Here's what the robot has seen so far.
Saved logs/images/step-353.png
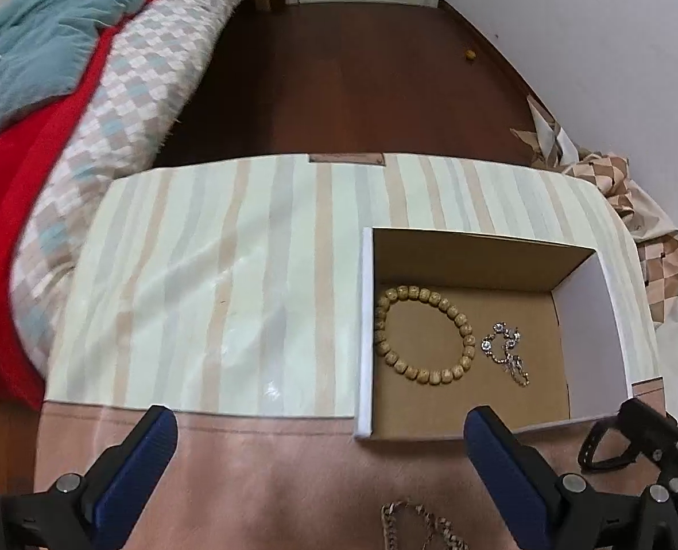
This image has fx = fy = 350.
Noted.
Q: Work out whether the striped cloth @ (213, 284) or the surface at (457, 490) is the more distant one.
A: the striped cloth @ (213, 284)
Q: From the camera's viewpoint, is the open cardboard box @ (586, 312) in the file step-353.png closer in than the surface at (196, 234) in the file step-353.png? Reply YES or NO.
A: YES
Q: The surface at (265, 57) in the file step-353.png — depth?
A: 125.9 cm
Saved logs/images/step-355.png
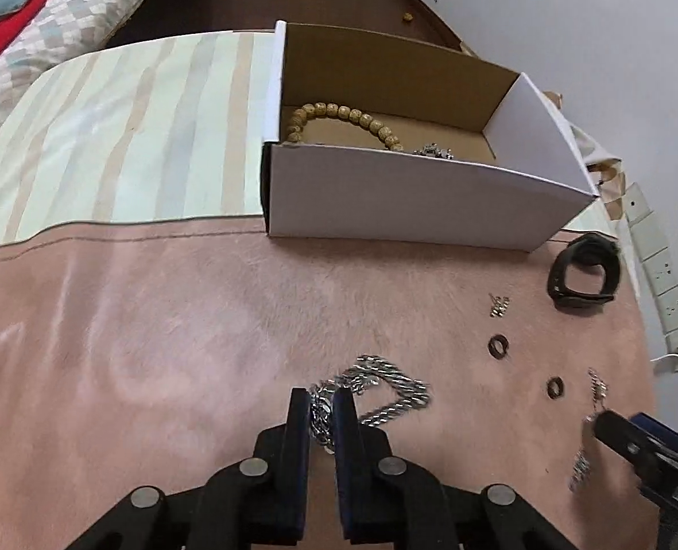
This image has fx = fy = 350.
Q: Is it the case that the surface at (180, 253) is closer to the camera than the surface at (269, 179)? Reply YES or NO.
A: NO
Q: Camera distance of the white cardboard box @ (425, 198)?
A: 16.0 cm
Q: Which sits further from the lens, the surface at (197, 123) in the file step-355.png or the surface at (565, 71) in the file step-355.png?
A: the surface at (565, 71) in the file step-355.png
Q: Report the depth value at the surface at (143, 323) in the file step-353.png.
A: 24.2 cm
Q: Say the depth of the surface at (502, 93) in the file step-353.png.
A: 119.1 cm
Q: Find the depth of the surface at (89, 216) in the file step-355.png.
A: 16.7 cm
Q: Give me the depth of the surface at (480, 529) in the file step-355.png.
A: 5.8 cm
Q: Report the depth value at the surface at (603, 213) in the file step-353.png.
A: 30.6 cm
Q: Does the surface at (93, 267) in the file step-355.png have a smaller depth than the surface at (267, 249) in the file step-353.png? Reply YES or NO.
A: YES
